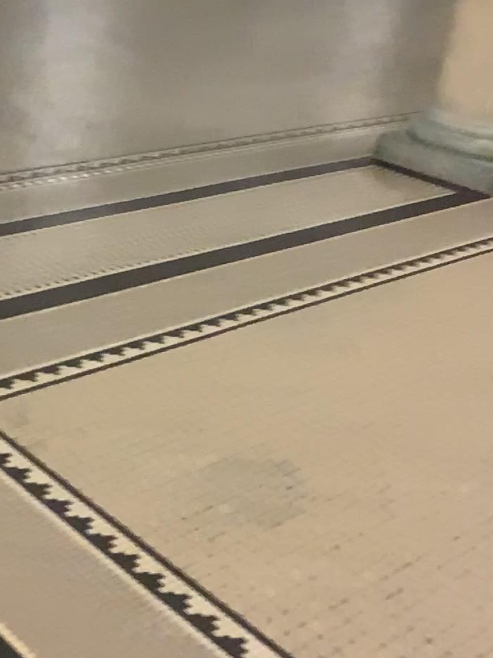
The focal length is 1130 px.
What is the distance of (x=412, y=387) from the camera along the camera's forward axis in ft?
10.9

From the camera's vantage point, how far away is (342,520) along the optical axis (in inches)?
105

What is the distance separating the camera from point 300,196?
488cm

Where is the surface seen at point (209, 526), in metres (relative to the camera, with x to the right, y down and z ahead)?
(-0.08, 0.44, 2.56)

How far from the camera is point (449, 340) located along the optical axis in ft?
12.0

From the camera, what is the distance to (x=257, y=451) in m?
2.89

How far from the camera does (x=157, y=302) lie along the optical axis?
3.66 metres

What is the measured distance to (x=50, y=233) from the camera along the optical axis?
13.6ft

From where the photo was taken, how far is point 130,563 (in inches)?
94.4

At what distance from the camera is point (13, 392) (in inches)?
117
